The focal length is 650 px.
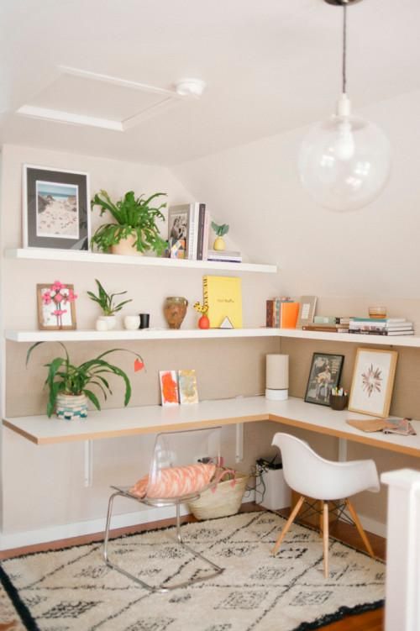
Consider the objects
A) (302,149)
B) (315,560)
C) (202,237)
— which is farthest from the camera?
(202,237)

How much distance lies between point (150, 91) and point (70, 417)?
1.82 meters

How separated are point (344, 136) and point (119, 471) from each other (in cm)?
287

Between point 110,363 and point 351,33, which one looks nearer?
point 351,33

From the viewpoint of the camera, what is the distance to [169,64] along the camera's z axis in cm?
236

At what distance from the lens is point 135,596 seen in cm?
305

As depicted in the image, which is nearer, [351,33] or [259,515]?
[351,33]

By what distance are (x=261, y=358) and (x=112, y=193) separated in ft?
5.12

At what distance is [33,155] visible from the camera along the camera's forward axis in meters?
3.72

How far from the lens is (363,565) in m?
3.39

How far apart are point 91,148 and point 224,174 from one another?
782mm

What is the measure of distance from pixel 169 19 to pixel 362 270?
7.03ft

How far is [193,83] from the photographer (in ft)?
8.24

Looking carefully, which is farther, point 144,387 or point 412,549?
point 144,387

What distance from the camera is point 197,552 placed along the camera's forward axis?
11.8ft

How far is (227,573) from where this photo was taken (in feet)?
10.9

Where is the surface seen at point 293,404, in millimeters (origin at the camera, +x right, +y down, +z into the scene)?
(543, 578, 4227)

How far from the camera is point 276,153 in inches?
133

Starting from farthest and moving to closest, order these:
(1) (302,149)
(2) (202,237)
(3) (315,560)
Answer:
(2) (202,237), (3) (315,560), (1) (302,149)

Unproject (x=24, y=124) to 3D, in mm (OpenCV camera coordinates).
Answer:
(-909, -935, 3193)

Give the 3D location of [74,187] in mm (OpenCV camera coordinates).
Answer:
(-796, -749, 3820)

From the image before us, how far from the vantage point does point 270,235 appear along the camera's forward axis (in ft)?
13.5

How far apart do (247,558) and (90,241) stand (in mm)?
1991
